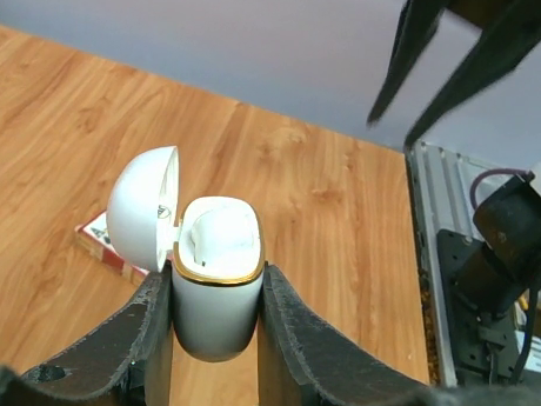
Would the white charging case seen at (218, 310) be farther from the viewpoint than the point at (115, 350)?
yes
From the camera, how far is the point at (135, 54)?
797 millimeters
Give me the depth of the point at (221, 368).
430 millimeters
The point at (374, 226) is how far from the camera?
637 millimeters
For this image, determine the depth of the point at (9, 106).
598 millimeters
The point at (469, 268) — depth?
563 millimeters
